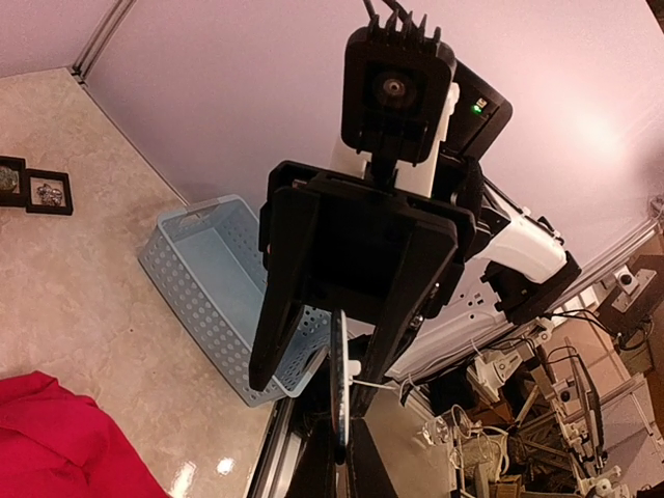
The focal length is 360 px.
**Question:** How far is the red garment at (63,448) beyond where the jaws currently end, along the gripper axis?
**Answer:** Approx. 0.050 metres.

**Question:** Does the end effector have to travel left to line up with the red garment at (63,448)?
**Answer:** Yes.

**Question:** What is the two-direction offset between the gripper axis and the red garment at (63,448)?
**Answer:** 0.207 metres to the left; 0.139 metres down.

